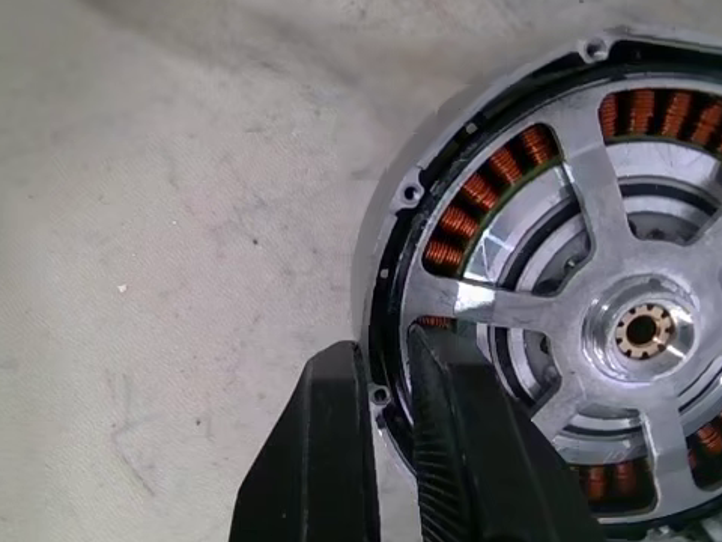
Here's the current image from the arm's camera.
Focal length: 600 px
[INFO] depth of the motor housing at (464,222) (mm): 114
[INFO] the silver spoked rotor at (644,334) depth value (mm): 111
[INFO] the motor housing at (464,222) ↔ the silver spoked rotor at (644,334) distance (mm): 39
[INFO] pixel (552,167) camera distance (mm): 112
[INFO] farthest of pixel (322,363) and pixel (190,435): pixel (190,435)
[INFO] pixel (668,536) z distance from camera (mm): 116
